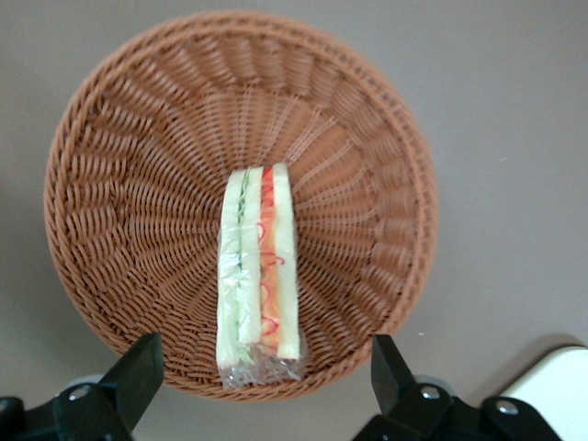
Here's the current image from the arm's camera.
Please report the distance between the lens and point (x=541, y=292).
32.1 centimetres.

Point (x=155, y=290) vs the sandwich seen at (x=257, y=281): is the first one farther from the camera?
Yes.

Give me the depth of the basket seen at (x=101, y=164).
27.9 centimetres.

How long would a straight line from the basket seen at (x=101, y=164) to the sandwich seen at (x=257, y=281) be?
16.2 centimetres.

I want to know how far point (x=115, y=188) is from the camera.
29.4 centimetres.

depth of point (x=115, y=44)
29.1 centimetres.

How far does point (x=544, y=228) sit from point (x=406, y=96)?
16.8 centimetres.

